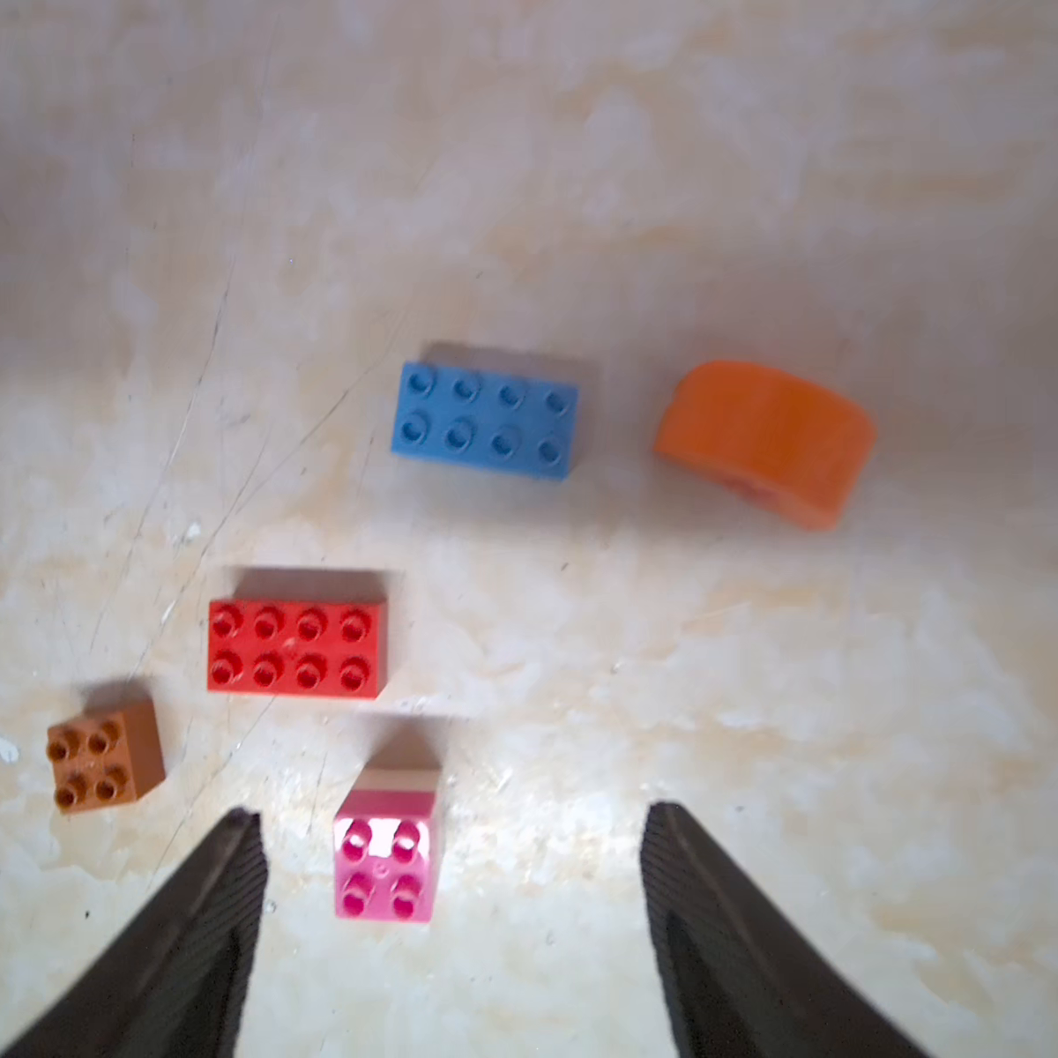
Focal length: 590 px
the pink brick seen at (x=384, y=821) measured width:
3 cm.
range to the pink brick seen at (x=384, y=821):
19 cm.
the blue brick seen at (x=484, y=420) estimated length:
6 cm.
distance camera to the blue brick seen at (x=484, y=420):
21 cm.
